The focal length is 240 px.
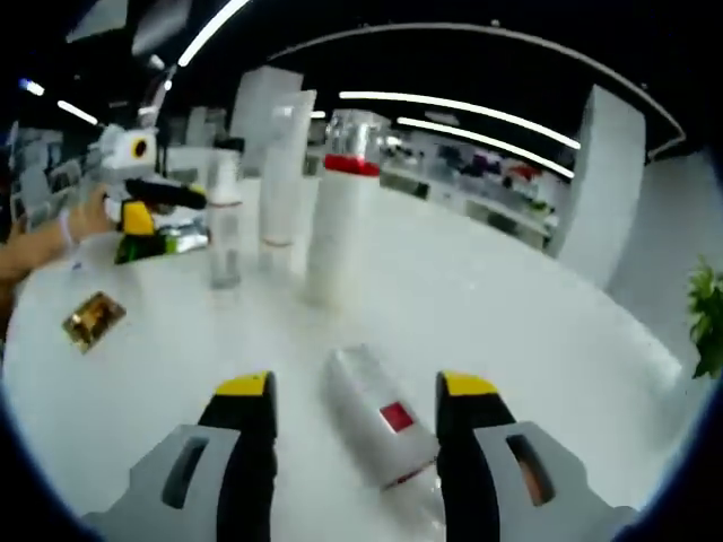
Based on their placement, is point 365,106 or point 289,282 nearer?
point 289,282

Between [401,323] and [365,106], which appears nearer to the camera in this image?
[401,323]

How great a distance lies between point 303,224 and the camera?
39.9cm

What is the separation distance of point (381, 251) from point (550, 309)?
12.28 inches

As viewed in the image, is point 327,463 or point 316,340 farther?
point 316,340

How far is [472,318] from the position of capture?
9.71 inches

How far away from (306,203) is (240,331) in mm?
408

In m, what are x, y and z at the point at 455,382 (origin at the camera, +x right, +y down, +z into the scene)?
(0.042, 0.049, 0.090)

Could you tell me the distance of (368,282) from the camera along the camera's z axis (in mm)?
271

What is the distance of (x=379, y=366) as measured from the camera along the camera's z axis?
12.9 centimetres

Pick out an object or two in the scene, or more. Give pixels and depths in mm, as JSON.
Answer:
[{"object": "white table", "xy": [531, 316], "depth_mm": 275}]

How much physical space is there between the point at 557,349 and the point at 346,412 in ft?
0.918

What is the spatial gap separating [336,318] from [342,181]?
0.375ft

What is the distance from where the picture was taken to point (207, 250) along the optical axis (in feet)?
0.846

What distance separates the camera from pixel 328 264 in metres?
0.190

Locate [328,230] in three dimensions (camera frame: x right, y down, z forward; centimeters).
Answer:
(-2.3, -3.0, 17.9)

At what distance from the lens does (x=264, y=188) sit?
216 millimetres

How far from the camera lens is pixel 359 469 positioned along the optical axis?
9.6 cm
